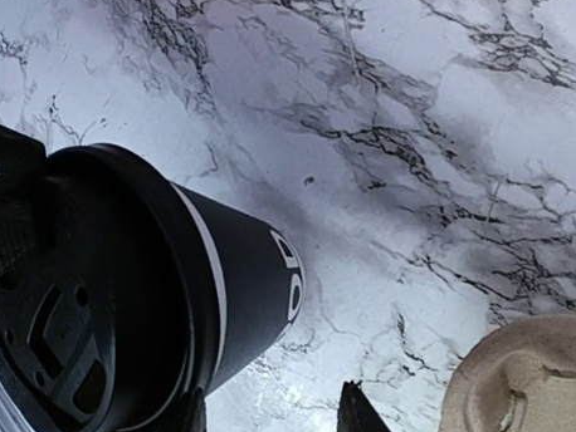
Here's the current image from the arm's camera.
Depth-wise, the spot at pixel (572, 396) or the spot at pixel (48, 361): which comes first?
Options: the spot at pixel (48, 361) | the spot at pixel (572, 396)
the spot at pixel (48, 361)
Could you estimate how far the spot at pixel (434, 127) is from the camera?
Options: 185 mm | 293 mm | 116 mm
185 mm
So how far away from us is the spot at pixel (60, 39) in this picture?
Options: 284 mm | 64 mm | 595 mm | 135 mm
284 mm
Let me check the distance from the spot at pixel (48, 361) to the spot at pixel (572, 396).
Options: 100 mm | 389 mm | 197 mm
197 mm
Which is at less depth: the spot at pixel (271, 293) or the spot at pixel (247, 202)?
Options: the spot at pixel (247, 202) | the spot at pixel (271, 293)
the spot at pixel (271, 293)
